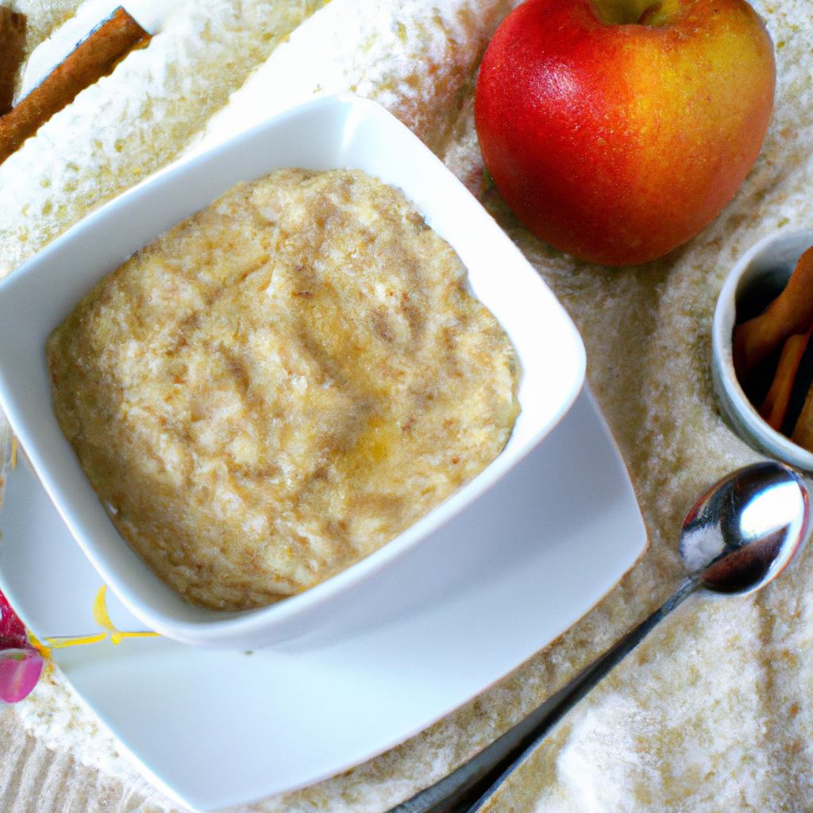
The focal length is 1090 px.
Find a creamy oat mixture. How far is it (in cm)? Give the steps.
Pixel: (281, 387)
Edges: (93, 484), (467, 290)
Size in the image = √((467 - 93)² + (484 - 290)²) = 421 px
Real size ≈ 10.7 cm
Distance from the camera = focal length · real size / size in the image = 1090 · 10.7 / 421 = 27.7 cm
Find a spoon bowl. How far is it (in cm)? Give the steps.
Pixel: (746, 528)
Edges: (699, 579), (797, 475)
Size in the image = √((797 - 699)² + (579 - 475)²) = 143 px
Real size ≈ 4.1 cm
Distance from the camera = focal length · real size / size in the image = 1090 · 4.1 / 143 = 31.3 cm
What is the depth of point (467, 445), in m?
0.274
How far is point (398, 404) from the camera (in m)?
0.276
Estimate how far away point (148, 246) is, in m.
0.289
